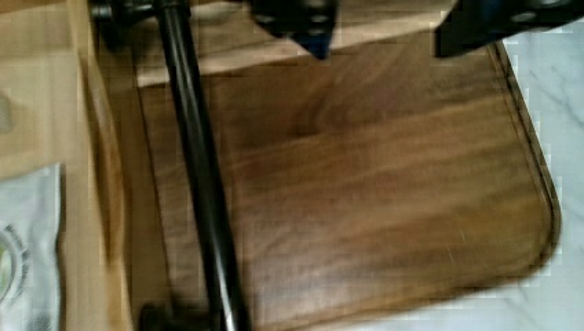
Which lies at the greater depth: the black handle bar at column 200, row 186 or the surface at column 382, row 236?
surface at column 382, row 236

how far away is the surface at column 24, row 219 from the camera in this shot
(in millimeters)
301

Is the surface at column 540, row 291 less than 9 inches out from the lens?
no

